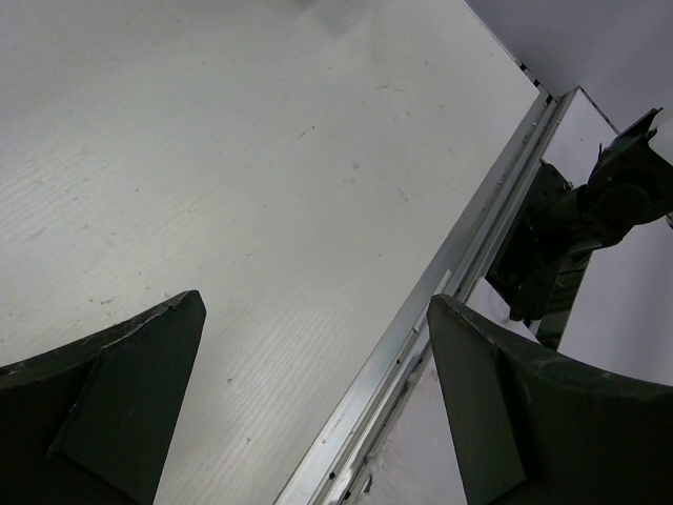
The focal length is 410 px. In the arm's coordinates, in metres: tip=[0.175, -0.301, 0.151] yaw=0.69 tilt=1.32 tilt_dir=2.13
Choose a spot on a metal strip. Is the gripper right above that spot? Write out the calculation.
Metal strip: at (444, 283)
Where the gripper would land: (220, 356)
Gap right in the picture ~ 0.192 m
Gap up in the picture ~ 0.080 m
Picture right, in the arm's axes = (cos(yaw), sin(yaw)) = (cos(0.69), sin(0.69)) = (0.771, 0.637)
Picture up, in the arm's axes = (-sin(yaw), cos(yaw)) = (-0.637, 0.771)
Move = gap right * picture right + gap up * picture up = 0.192 * (0.771, 0.637) + 0.080 * (-0.637, 0.771) = (0.097, 0.184) m
Target = tip + move = (0.175, -0.301) + (0.097, 0.184) = (0.272, -0.117) m
Length of the move = sqrt(0.097**2 + 0.184**2) = 0.208 m
Lined up (within 0.02 m)? 0.208 >= 0.02, so no
